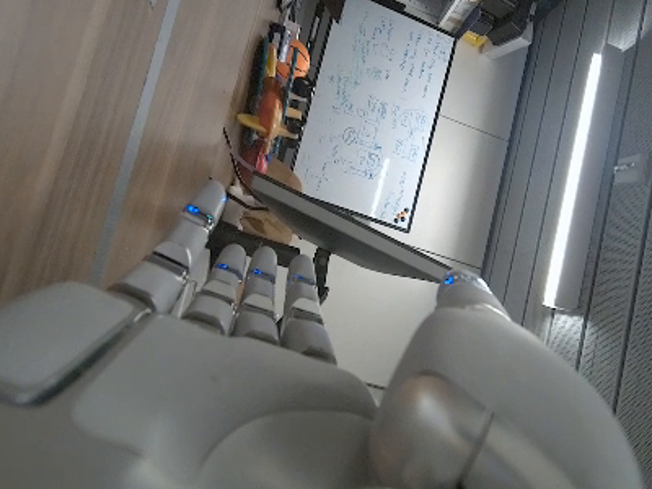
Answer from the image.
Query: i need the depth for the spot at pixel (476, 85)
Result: Roughly 243 centimetres.
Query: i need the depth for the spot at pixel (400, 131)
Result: Roughly 213 centimetres.
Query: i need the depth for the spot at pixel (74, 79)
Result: Roughly 18 centimetres.
